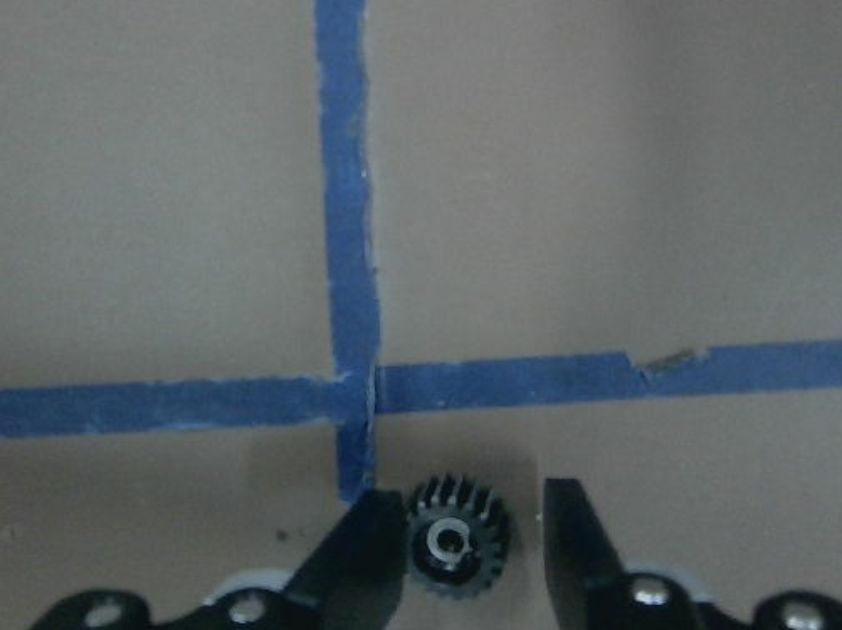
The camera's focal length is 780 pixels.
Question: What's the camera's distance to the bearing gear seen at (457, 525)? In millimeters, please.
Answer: 150 millimeters.

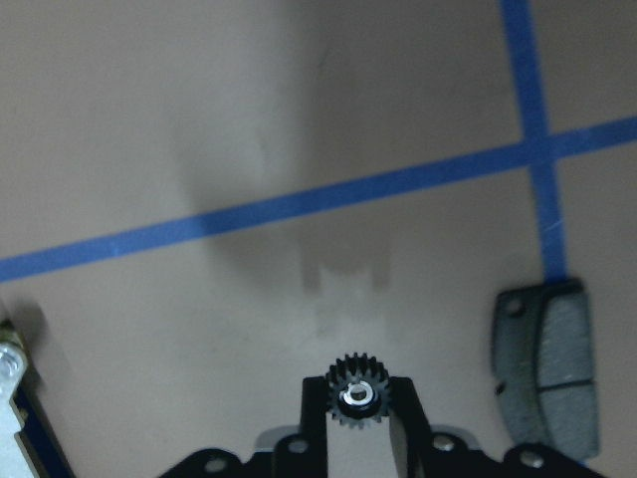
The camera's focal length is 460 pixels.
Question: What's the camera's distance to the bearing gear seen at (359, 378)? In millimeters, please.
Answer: 145 millimeters.

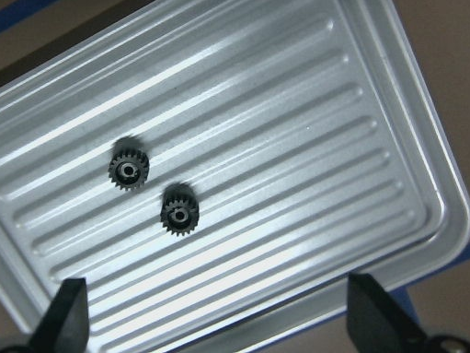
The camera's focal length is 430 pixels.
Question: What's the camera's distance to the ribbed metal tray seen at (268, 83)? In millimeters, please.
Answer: 227 millimeters.

